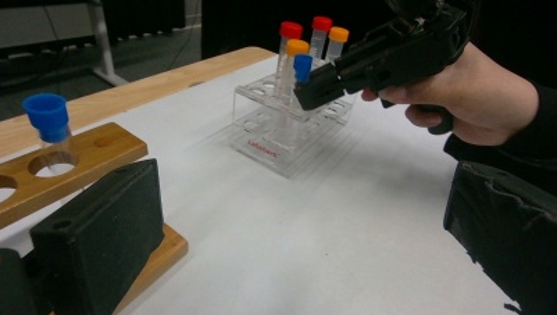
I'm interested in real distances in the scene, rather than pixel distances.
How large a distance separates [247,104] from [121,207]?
33.9 centimetres

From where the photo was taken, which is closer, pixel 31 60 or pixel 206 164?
pixel 206 164

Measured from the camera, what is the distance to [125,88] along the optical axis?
1.470ft

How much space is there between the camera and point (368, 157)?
367 millimetres

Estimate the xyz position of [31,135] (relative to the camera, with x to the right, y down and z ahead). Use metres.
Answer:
(-0.278, -0.025, 0.334)

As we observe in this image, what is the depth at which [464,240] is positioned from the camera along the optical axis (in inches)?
3.13

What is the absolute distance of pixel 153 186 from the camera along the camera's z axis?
0.08 metres

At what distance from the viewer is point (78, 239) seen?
56mm

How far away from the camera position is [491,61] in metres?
0.24

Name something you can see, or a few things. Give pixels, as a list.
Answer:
- acrylic rack [286,136]

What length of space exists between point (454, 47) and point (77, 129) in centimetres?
39.4

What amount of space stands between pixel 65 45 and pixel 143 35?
1.855 ft

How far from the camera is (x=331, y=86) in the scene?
0.852 ft

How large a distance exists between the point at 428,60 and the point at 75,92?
1.77m

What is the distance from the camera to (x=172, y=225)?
0.24 metres

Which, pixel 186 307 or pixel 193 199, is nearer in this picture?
pixel 186 307

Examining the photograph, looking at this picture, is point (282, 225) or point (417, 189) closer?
point (282, 225)

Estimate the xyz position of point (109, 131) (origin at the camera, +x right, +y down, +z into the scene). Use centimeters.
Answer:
(-10.8, -1.7, 19.0)
